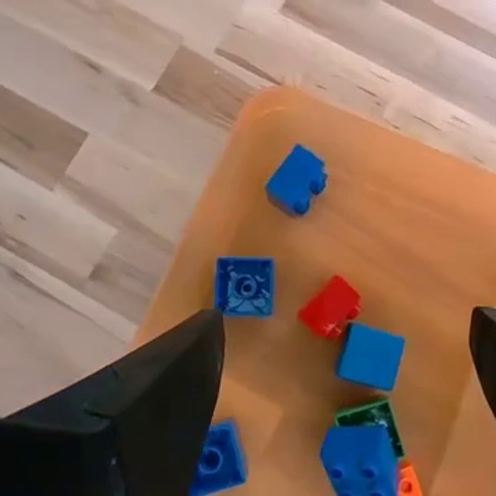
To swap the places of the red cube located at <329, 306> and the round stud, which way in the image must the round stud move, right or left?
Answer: right
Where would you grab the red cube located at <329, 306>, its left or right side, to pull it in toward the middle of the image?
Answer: left
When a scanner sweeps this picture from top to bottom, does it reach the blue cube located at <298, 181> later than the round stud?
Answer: no
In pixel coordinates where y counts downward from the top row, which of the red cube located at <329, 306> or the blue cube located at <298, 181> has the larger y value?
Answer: the red cube
